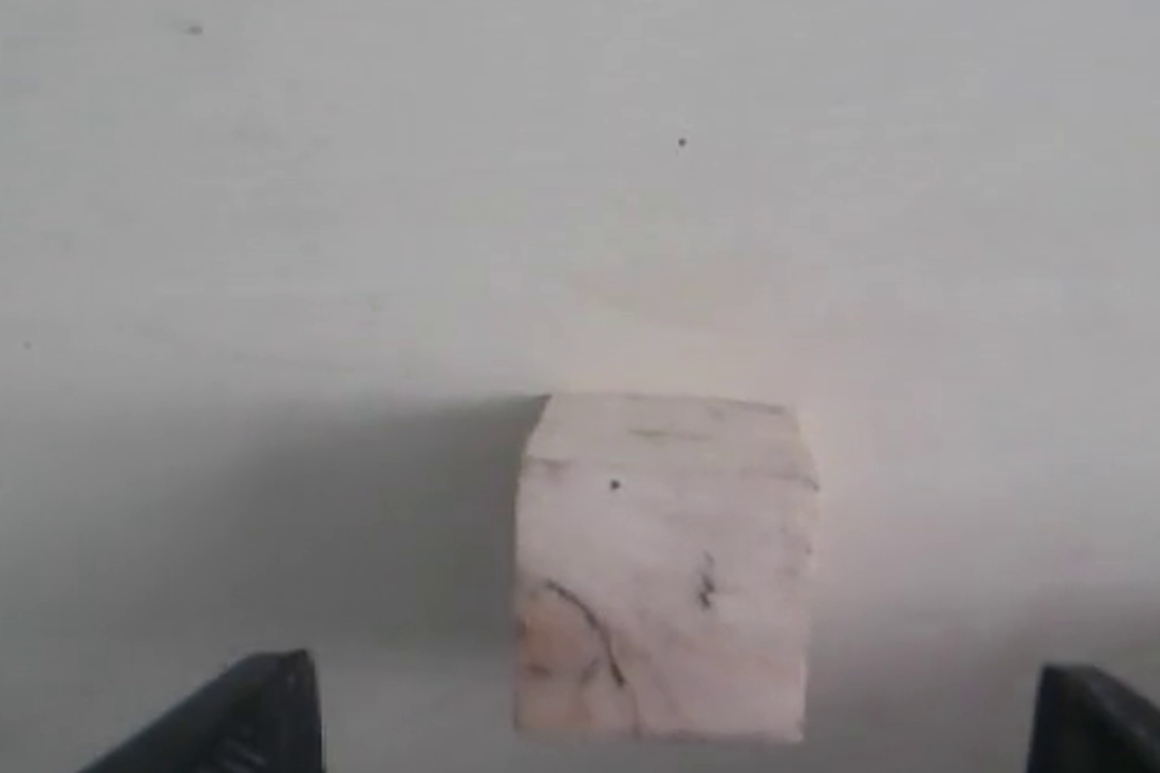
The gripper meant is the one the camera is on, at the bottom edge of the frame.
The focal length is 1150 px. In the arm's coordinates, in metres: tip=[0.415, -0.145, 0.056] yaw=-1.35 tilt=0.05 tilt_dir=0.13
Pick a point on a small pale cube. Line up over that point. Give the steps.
Small pale cube: pixel (665, 511)
Spot straight below the gripper: (685, 587)
Offset right in the picture ≈ -0.003 m
Offset up in the picture ≈ 0.010 m
Picture right, in the arm's axes = (cos(yaw), sin(yaw)) = (cos(-1.35), sin(-1.35)) = (0.219, -0.976)
Picture up, in the arm's axes = (-sin(yaw), cos(yaw)) = (0.976, 0.219)
Move = offset right × picture right + offset up × picture up = -0.003 × (0.219, -0.976) + 0.010 × (0.976, 0.219) = (0.009, 0.005) m
Target = tip + move = (0.415, -0.145) + (0.009, 0.005) = (0.424, -0.140) m
Distance to move = √(0.009² + 0.005²) = 0.010 m
Lined up before the move (within 0.02 m)? 0.010 < 0.02, so yes
